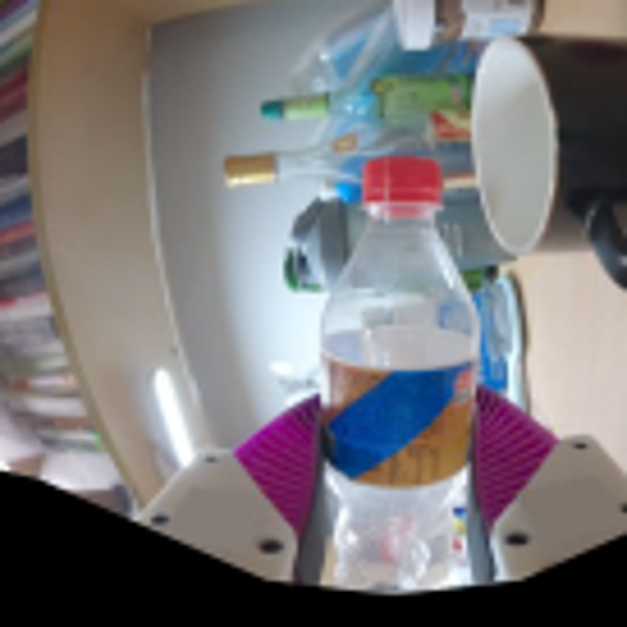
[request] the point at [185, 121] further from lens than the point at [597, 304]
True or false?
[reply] True.
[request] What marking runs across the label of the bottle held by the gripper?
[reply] A diagonal blue band
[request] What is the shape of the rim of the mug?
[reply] The rim of the mug is round, appearing as an oval from this angle.
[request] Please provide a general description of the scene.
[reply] A gripper with purple ribbed fingers holds a clear plastic bottle with a red cap. Behind it are several other bottles and a dark mug with a white interior, and the background appears turned on its side. A row of colourful items, resembling books, is visible along the left edge.
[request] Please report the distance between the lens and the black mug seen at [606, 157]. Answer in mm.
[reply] 90 millimetres.
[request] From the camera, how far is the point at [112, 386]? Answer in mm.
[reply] 429 millimetres.
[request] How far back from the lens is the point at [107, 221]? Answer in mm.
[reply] 448 millimetres.
